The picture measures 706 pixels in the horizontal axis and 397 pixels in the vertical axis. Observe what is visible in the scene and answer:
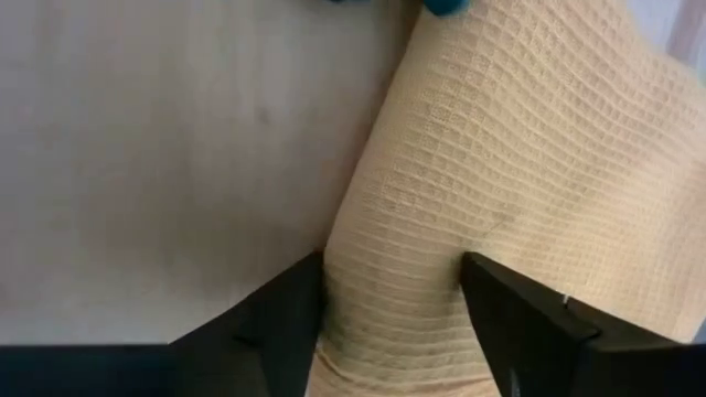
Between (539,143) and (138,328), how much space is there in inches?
4.78

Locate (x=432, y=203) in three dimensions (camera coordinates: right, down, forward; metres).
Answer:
(0.020, 0.000, 0.093)

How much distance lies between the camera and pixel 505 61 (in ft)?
0.30

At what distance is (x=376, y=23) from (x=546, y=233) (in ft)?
0.29

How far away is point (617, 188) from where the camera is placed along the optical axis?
13.4 centimetres

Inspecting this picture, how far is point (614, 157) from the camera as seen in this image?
0.421 ft

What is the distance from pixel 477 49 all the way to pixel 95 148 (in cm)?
8.7

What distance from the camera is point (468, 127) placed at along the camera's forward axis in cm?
9.1

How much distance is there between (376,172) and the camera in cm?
9.1

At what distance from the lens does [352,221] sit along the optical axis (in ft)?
0.30

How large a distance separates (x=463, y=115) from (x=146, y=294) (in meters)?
0.09

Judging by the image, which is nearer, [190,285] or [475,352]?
[190,285]

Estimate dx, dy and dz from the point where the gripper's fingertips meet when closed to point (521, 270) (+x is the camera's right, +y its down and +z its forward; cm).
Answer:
(4.5, 0.4, 1.0)

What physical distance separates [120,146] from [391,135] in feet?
0.20

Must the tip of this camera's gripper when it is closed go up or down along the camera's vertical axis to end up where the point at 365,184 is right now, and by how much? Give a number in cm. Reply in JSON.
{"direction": "up", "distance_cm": 2.4}

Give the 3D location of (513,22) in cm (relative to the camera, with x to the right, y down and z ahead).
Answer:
(4.0, -4.6, 9.0)

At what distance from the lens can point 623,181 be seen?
13.5cm

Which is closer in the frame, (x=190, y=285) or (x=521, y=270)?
(x=190, y=285)

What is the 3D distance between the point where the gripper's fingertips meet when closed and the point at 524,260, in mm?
48

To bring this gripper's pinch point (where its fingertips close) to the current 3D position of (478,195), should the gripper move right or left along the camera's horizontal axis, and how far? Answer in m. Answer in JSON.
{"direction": "right", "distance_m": 0.023}

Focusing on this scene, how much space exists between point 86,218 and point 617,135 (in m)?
0.16

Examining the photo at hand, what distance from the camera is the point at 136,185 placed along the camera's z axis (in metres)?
0.07

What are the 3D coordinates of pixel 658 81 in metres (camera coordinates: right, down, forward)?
(0.111, -0.045, 0.130)

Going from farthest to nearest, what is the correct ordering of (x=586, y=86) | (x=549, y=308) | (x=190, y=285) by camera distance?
(x=586, y=86), (x=190, y=285), (x=549, y=308)

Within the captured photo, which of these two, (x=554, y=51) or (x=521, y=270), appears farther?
(x=521, y=270)

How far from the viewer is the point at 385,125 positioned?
0.09 meters

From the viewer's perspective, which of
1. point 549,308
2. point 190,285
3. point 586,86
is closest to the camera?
point 549,308
